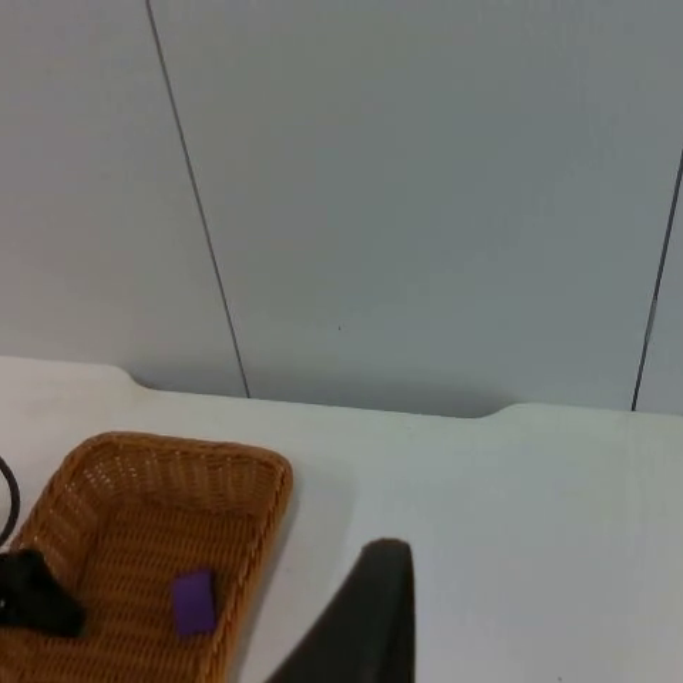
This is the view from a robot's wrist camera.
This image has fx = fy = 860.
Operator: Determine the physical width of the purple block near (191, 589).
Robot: Around 2.8 cm, I'd say.
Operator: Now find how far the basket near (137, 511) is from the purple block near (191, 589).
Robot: approx 12.8 cm
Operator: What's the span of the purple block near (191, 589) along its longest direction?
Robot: Somewhere around 4.4 cm.
